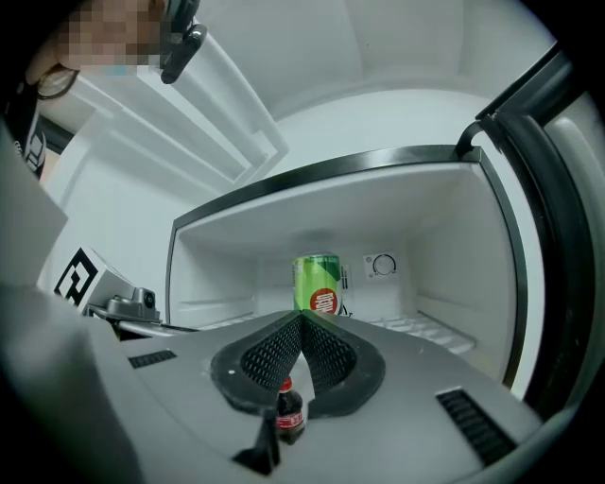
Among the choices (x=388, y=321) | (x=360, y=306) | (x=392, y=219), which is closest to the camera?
(x=392, y=219)

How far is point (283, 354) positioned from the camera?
0.252 feet

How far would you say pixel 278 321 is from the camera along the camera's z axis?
0.289ft

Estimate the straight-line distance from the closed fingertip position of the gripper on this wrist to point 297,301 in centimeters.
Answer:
6.2

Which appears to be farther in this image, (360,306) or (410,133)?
(410,133)

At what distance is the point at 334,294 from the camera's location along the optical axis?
0.532ft

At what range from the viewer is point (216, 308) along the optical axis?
0.222m

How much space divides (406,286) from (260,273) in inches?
12.78

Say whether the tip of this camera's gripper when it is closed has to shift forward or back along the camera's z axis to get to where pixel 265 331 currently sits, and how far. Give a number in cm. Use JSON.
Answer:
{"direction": "back", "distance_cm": 3.5}

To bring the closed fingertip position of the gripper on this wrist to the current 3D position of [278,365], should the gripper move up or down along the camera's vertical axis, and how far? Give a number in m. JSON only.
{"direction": "down", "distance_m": 0.024}

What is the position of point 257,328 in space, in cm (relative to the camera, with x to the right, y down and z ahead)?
(-2.6, 5.1, 7.4)

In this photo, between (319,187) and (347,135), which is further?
(347,135)

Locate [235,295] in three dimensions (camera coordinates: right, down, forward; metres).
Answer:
(-0.140, 0.113, 0.273)

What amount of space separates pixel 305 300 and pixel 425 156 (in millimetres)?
181

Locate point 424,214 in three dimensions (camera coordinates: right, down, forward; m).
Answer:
(0.151, -0.034, 0.143)

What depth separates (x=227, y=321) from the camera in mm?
235

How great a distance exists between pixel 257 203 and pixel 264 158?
103.8cm

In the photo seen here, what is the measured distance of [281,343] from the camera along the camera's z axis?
7.6 cm

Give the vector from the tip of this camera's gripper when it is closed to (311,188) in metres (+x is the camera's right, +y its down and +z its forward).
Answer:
(0.014, -0.096, 0.005)

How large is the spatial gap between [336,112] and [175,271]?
126.2 cm

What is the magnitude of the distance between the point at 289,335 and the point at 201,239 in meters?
0.197

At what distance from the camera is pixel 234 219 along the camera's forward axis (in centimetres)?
15.0

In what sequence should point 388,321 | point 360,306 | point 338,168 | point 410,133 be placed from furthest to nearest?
point 410,133, point 360,306, point 388,321, point 338,168

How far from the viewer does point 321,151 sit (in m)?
0.763

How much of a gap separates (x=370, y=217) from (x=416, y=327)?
16.3 cm

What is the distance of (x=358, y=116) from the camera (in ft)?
2.371
